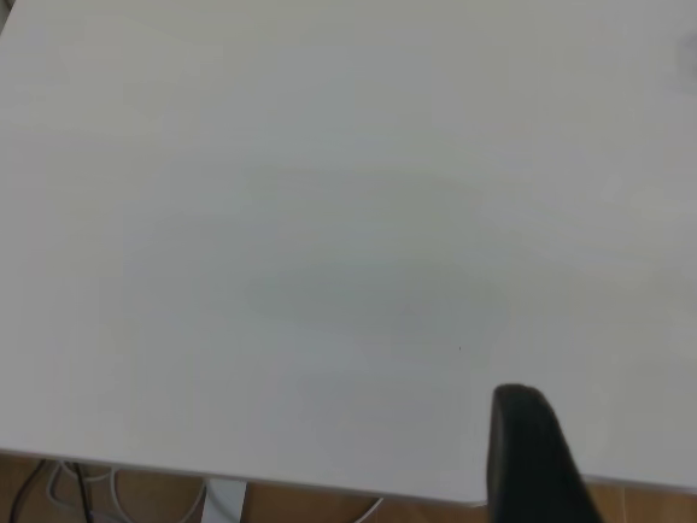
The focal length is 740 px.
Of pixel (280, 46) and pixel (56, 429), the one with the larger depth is pixel (280, 46).
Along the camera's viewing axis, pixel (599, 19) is 24.5 inches out.
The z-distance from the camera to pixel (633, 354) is 19.4 inches.
